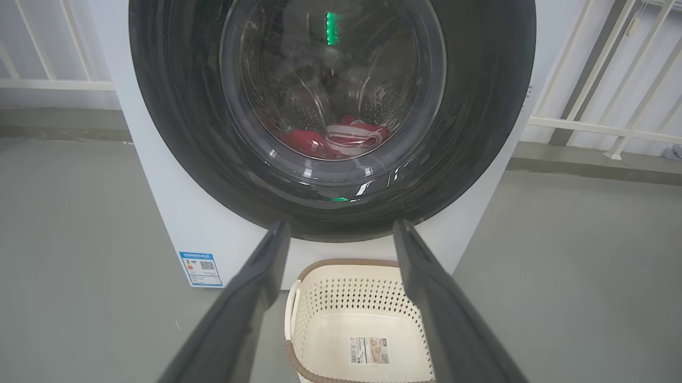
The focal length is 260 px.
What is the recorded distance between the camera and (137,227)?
77.5cm

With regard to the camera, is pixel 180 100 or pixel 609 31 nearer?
pixel 180 100

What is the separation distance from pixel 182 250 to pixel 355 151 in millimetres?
412

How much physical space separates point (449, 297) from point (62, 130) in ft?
5.661

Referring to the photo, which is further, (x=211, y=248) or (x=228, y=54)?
(x=211, y=248)

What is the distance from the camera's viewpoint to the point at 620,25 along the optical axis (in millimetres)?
1095

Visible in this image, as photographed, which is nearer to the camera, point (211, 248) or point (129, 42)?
point (129, 42)

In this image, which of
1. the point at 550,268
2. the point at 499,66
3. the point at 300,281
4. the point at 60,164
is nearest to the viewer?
the point at 499,66

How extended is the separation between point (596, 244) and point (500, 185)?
0.422m

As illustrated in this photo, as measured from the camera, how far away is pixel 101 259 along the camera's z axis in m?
0.669

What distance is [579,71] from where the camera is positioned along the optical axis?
1.254 meters

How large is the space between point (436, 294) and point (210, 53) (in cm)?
39.2

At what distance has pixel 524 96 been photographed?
31.8 cm

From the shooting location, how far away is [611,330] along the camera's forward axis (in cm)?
61.7

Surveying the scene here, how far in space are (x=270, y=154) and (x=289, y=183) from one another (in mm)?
61

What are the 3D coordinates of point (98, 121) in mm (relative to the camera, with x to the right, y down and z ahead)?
(-1152, -406, 1168)

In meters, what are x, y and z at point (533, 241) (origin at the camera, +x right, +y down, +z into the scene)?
(0.664, 0.122, 0.879)

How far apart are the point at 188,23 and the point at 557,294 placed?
0.994 m

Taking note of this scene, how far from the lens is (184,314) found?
0.573m

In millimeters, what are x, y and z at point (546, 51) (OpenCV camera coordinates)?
(275, -210, 332)

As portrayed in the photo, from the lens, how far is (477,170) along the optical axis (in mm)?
381

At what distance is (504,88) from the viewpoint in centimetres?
31.7

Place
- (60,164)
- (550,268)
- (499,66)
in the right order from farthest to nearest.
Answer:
(60,164)
(550,268)
(499,66)
